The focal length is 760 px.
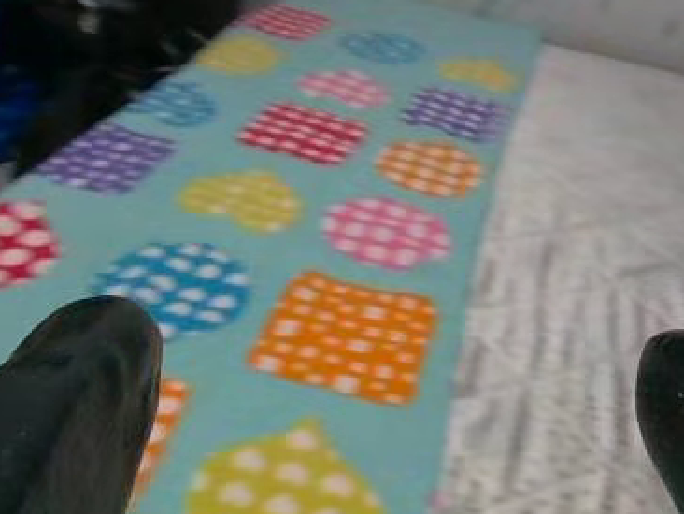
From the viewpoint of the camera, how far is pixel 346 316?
65.6 centimetres

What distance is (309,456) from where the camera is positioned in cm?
52.5

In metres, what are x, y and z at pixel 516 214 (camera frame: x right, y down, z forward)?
(0.194, -0.047, 0.849)

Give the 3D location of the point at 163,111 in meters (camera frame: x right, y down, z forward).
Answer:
(-0.217, -0.176, 0.936)

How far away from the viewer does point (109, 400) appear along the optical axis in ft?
0.27

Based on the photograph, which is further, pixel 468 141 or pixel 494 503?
pixel 468 141

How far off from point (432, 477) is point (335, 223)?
1.066ft

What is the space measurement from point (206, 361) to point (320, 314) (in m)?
0.11

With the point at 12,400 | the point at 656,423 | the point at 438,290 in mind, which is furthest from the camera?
the point at 438,290

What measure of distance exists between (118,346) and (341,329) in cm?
55.7

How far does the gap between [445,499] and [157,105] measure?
0.63m

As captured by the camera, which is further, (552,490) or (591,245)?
(591,245)

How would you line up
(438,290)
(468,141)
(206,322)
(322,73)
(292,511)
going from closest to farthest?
(292,511) → (206,322) → (438,290) → (468,141) → (322,73)

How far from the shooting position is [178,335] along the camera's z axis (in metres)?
0.61

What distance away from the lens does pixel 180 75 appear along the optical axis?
1.02 metres

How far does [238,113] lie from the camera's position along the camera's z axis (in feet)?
3.14

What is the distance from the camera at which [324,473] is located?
1.692 ft

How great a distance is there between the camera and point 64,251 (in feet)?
2.24

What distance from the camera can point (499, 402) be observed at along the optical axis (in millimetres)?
598

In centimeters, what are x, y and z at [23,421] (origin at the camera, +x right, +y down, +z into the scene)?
(-2.9, 1.5, 6.8)

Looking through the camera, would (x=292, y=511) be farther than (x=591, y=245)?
No

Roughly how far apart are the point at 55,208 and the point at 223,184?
0.17 metres

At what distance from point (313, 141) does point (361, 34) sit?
39.0cm
